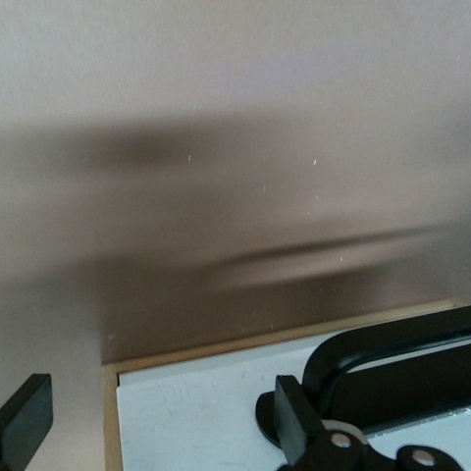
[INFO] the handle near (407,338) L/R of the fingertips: right
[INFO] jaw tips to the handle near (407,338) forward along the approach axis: 0.028 m
